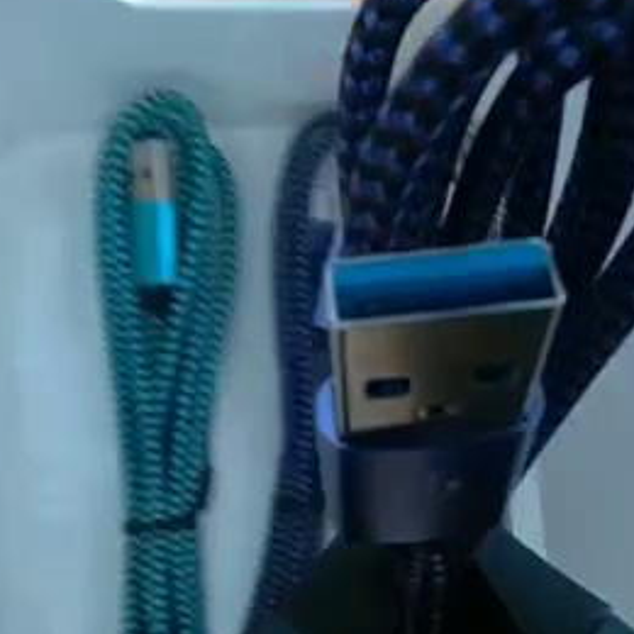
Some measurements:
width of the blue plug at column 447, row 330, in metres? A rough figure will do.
approximately 0.02 metres
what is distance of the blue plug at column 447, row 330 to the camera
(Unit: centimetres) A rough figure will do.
approximately 6 centimetres
